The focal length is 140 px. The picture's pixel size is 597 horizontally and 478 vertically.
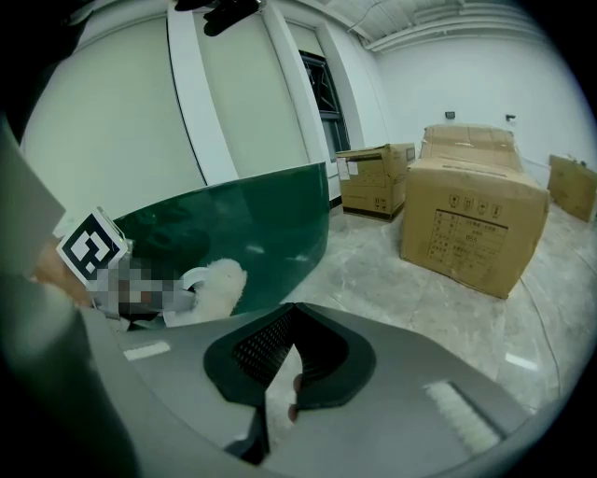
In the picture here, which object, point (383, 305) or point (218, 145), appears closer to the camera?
point (383, 305)

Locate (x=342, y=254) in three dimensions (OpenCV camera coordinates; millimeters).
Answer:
(271, 102, 790)

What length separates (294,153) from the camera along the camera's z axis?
1.234 m

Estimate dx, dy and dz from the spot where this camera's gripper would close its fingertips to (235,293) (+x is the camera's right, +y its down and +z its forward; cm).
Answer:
(-8.1, 3.0, 8.4)

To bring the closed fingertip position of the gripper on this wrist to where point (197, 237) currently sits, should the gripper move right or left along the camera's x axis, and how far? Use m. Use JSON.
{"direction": "left", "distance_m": 0.215}

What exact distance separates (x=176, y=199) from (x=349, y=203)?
1.175m

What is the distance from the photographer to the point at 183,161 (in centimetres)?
77.8

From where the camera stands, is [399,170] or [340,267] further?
[399,170]

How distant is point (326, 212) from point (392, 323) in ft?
1.752

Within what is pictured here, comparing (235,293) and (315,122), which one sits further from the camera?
(315,122)

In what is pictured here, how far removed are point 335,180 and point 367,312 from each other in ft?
4.093

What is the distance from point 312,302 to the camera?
0.572 m

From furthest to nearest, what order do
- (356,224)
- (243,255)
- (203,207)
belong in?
(356,224), (243,255), (203,207)

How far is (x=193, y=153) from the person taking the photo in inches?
31.59

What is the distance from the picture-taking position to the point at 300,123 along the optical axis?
1142 mm

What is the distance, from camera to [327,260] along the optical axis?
0.786 meters

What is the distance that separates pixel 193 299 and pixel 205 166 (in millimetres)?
894

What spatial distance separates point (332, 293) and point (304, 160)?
124.9 centimetres

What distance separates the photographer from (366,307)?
1.581ft

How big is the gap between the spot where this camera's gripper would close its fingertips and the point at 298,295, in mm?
571

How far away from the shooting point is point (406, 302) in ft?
1.419

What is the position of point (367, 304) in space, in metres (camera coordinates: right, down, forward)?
(0.282, 0.266, 0.488)

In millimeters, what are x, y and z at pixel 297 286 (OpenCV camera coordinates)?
(7, 241, 669)

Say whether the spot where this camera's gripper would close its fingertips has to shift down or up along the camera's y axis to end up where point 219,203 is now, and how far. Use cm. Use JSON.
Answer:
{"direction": "up", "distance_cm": 13.2}

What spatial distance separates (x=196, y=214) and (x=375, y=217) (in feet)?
3.651

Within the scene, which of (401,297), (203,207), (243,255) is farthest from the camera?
(401,297)

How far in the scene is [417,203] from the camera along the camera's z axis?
0.439 metres
